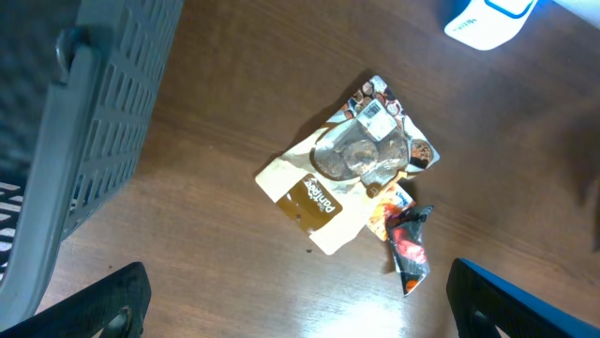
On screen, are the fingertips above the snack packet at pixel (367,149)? No.
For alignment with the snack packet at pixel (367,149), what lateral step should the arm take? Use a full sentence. Lining my fingers up with the snack packet at pixel (367,149) takes a sideways move of 93 millimetres right.
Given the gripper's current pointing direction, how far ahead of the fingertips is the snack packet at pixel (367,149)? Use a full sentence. The approach-axis offset between the TCP and the snack packet at pixel (367,149) is 327 millimetres.
